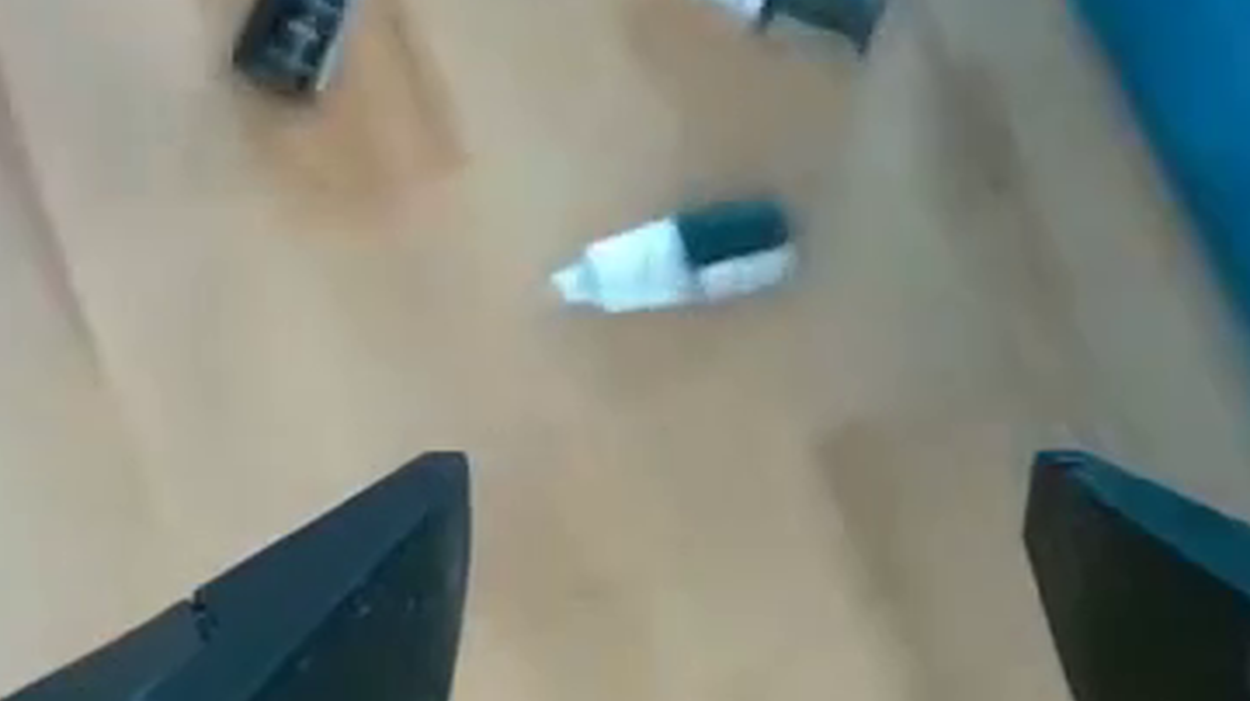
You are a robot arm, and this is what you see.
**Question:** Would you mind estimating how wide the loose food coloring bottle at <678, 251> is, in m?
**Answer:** 0.018 metres or so.

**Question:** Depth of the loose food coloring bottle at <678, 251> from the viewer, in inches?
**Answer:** Close to 9.0 inches.

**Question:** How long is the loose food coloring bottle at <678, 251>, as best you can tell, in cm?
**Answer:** Best guess, 5.0 centimetres.

